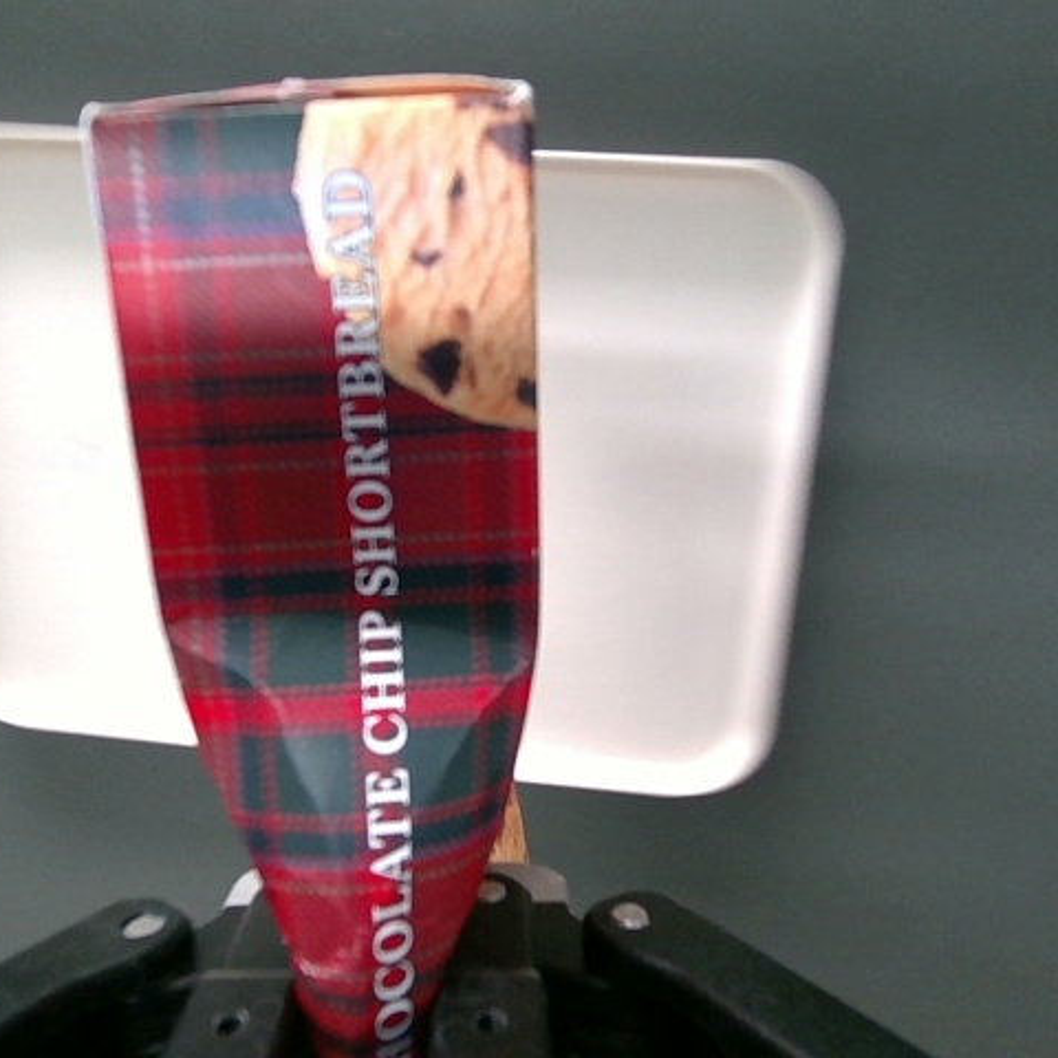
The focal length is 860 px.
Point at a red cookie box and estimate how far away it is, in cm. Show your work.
Location: (351, 552)
Opposite edges: (155, 575), (538, 562)
Size in the image = sqrt((538 - 155)^2 + (575 - 562)^2) = 383 px
Real size: about 3.7 cm
Depth = focal length * real size / size in the image = 860 * 3.7 / 383 = 8.3 cm
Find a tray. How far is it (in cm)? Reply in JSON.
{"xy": [682, 444], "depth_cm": 34.0}
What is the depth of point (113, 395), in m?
0.361
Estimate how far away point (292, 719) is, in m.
0.084
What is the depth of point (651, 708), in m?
0.366
